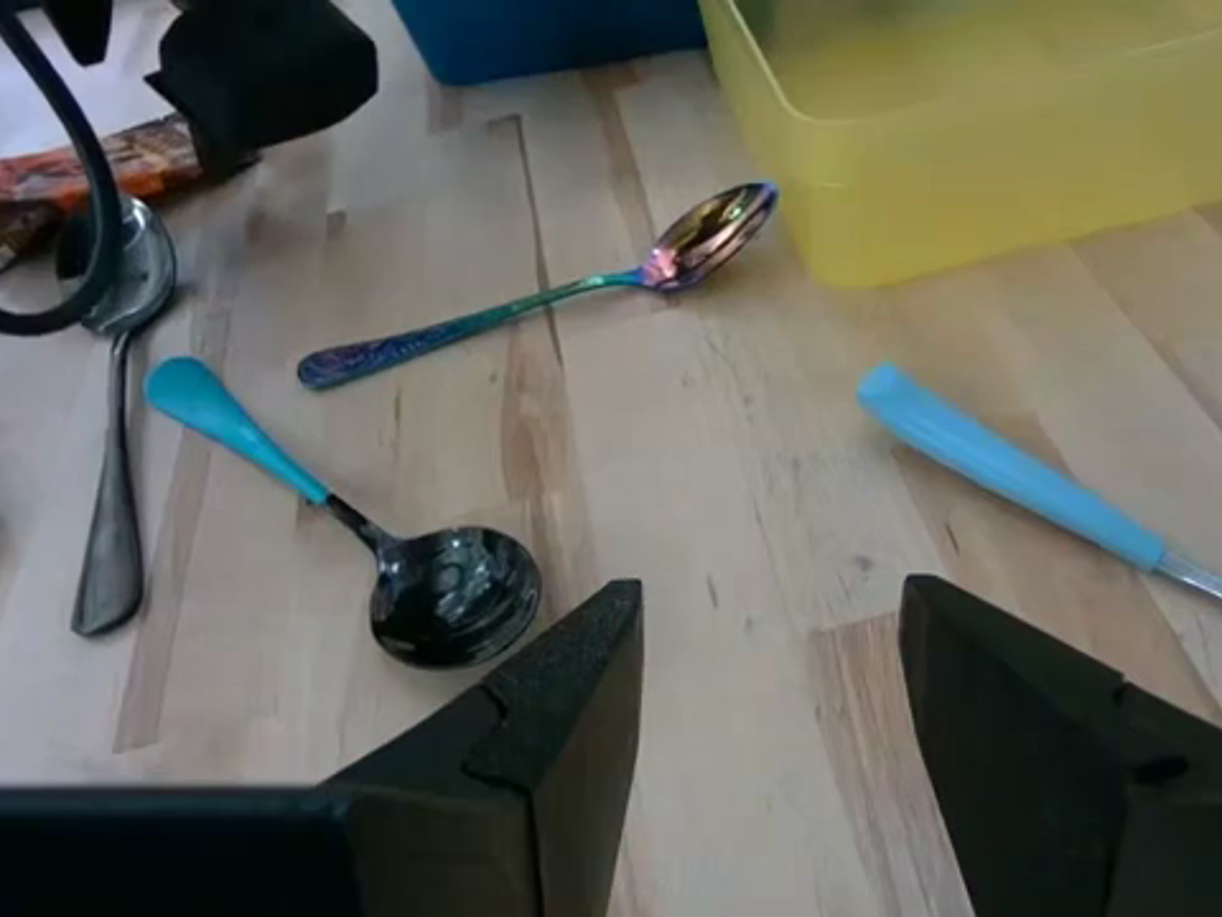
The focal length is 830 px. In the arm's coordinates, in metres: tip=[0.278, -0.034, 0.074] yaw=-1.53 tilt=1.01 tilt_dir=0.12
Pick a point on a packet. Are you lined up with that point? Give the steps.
Packet: pixel (31, 189)
Going straight down, the gripper lands at: (800, 804)
Offset right in the image ~ -0.299 m
Offset up in the image ~ 0.245 m
Image right, in the arm's axes = (cos(yaw), sin(yaw)) = (cos(-1.53), sin(-1.53)) = (0.041, -0.999)
Image up, in the arm's axes = (-sin(yaw), cos(yaw)) = (0.999, 0.041)
Move = offset right * image right + offset up * image up = -0.299 * (0.041, -0.999) + 0.245 * (0.999, 0.041) = (0.232, 0.309) m
Goal = tip + move = (0.278, -0.034) + (0.232, 0.309) = (0.510, 0.275) m
Length of the move = sqrt(0.232**2 + 0.309**2) = 0.386 m
Lined up (within 0.02 m)? 0.386 >= 0.02, so no
